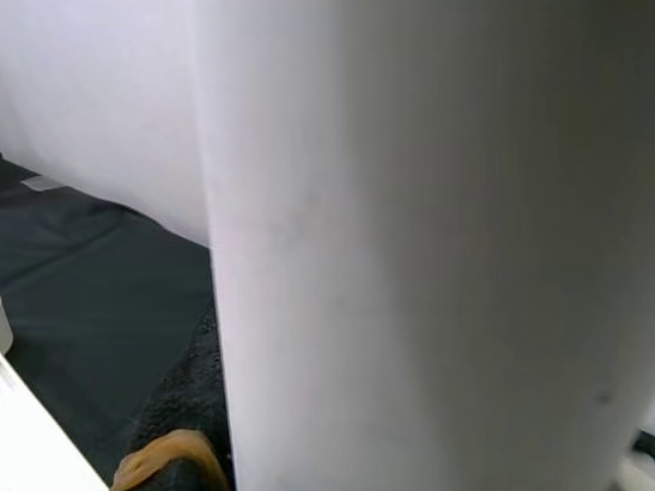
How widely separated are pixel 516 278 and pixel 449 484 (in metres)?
0.030

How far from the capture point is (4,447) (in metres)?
0.246

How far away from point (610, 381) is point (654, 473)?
2.7 centimetres

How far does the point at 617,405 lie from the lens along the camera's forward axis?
6.3 centimetres

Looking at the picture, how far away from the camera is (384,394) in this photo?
0.057 m

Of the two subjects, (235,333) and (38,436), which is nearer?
(235,333)

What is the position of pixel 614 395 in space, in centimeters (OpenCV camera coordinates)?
(3.6, 1.9, 6.1)

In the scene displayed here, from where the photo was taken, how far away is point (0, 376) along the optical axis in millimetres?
284

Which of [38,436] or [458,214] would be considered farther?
[38,436]

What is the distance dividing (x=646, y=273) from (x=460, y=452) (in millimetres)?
30

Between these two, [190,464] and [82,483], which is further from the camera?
[82,483]

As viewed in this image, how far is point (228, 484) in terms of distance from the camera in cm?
6.7

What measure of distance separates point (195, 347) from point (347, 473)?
3.1 cm

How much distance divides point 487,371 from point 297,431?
0.081 ft

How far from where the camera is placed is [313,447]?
0.202ft

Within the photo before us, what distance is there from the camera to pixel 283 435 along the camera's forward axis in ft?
0.206

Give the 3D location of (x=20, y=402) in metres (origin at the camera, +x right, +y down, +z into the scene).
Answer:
(-0.177, 0.091, 0.271)

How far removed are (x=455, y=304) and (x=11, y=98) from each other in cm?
92.3

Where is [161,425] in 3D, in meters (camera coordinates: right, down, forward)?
(-0.023, 0.025, 0.066)

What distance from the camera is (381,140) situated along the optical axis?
1.92 inches

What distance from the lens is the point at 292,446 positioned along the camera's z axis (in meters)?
0.062
